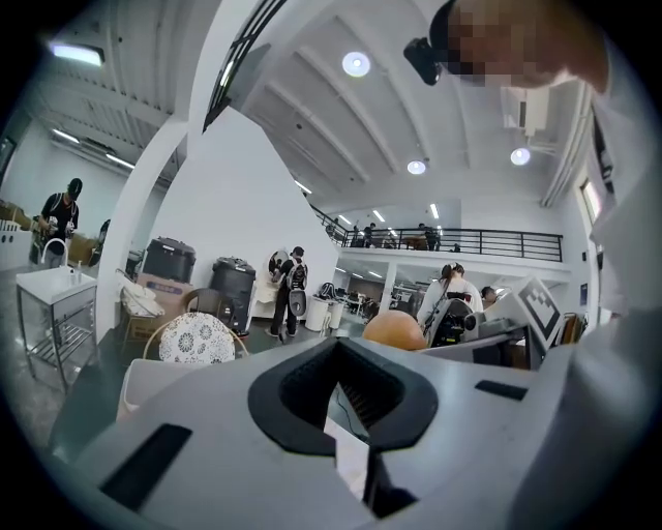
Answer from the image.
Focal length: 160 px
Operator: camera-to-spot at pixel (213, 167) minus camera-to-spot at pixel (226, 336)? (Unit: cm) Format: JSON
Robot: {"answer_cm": 119}
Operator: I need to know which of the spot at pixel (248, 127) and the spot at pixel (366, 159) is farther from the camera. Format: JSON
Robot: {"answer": "spot at pixel (366, 159)"}
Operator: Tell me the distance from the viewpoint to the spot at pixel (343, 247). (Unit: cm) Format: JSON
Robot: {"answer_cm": 644}
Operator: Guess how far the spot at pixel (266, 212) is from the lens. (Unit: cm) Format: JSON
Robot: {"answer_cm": 273}
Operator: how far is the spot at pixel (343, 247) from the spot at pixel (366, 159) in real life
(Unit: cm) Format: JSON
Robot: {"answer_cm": 366}
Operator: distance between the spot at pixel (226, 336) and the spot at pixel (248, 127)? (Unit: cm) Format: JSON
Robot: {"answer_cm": 349}
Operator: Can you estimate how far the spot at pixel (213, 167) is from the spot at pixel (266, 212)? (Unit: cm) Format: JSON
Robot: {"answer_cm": 121}
